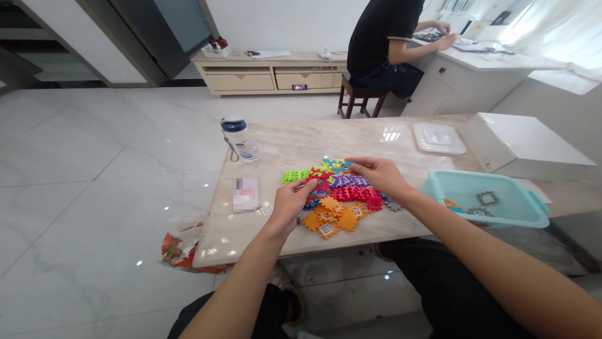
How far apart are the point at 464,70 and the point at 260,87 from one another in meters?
1.626

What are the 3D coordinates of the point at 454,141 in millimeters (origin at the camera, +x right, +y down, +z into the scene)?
(672, -161, 693)

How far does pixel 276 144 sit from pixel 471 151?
2.668 ft

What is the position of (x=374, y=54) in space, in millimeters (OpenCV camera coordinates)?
(411, -857, 909)

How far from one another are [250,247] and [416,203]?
0.289 metres

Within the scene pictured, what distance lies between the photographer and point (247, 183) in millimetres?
608

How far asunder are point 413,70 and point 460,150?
78.0 centimetres

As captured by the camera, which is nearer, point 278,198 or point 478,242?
point 478,242

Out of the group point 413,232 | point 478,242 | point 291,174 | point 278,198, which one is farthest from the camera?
point 291,174

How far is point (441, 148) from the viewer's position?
2.216ft

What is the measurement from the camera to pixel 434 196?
1.363 feet

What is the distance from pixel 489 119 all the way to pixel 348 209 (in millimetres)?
735

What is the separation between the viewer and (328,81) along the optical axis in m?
1.678

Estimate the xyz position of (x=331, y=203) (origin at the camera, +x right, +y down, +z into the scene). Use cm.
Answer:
(9.2, 12.9, 51.8)

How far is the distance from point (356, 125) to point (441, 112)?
0.624m

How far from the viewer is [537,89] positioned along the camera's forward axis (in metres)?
0.805

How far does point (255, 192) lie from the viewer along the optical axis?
582 millimetres

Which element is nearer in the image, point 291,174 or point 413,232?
point 413,232

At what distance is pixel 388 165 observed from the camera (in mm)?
332

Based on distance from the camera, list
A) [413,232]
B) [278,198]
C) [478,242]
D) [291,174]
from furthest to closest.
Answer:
[291,174]
[413,232]
[278,198]
[478,242]

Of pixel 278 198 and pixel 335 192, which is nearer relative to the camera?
pixel 278 198

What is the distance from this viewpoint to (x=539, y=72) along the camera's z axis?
28.12 inches

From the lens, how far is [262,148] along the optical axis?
71.9 cm
